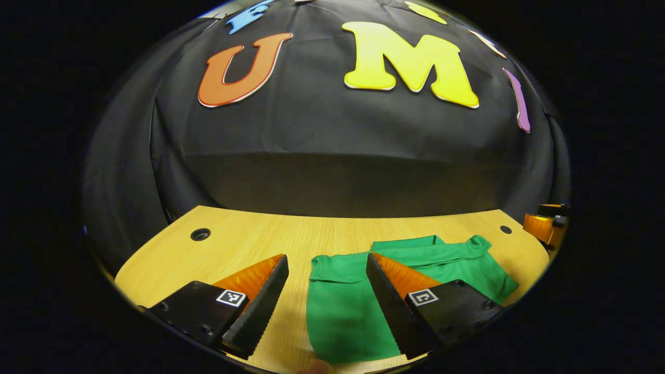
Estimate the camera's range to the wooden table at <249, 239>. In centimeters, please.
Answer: Its depth is about 28.7cm.
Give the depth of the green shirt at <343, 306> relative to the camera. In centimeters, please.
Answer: The green shirt at <343, 306> sits about 16.2cm away.
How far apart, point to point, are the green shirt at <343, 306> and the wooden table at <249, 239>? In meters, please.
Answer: Roughly 0.223m.
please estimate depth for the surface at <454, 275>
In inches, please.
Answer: It's 7.0in away.
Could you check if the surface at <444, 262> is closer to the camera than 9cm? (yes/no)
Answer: no
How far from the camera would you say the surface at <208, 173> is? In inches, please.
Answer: Maybe 14.2in.
